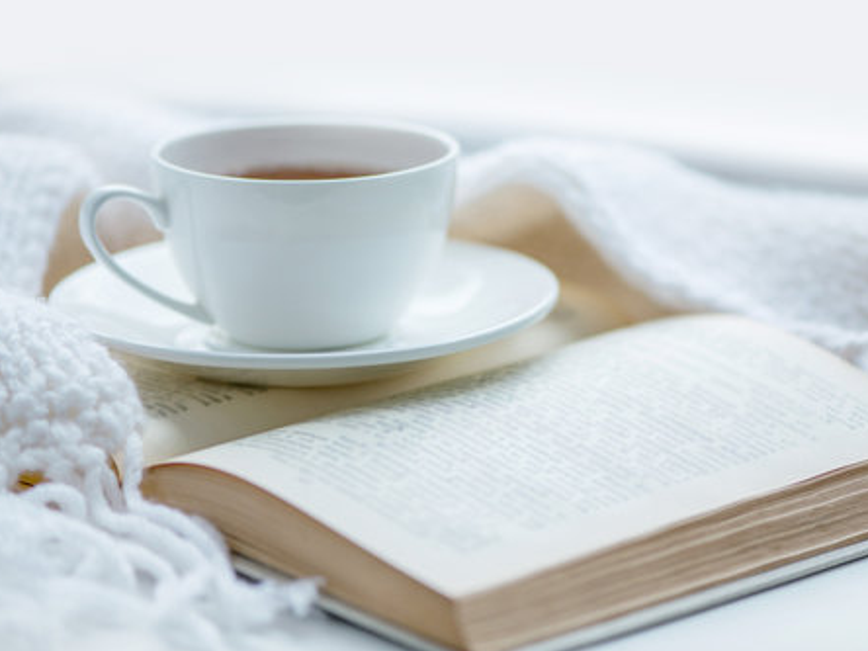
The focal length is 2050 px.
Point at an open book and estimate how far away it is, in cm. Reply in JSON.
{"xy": [564, 477], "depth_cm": 53.5}
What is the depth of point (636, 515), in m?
0.519
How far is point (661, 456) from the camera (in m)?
0.548
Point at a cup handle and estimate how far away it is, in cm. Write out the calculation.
Position in the image: (112, 262)
Opposite edges: (94, 190), (208, 323)
Apparent size = sqrt((208 - 94)**2 + (323 - 190)**2) = 175 px
Physical size ~ 5.2 cm
Depth = focal length * physical size / apparent size = 2050 * 5.2 / 175 = 60.9 cm
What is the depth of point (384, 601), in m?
0.499
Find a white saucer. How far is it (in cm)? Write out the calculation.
Position in the image: (421, 335)
Opposite edges: (49, 303), (554, 303)
Apparent size = 554 - 49 = 505 px
Physical size ~ 15.5 cm
Depth = focal length * physical size / apparent size = 2050 * 15.5 / 505 = 62.9 cm
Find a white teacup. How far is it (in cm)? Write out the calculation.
Position in the image: (296, 227)
Opposite edges: (85, 239), (448, 216)
Apparent size = sqrt((448 - 85)**2 + (239 - 216)**2) = 364 px
Physical size ~ 10.7 cm
Depth = focal length * physical size / apparent size = 2050 * 10.7 / 364 = 60.3 cm
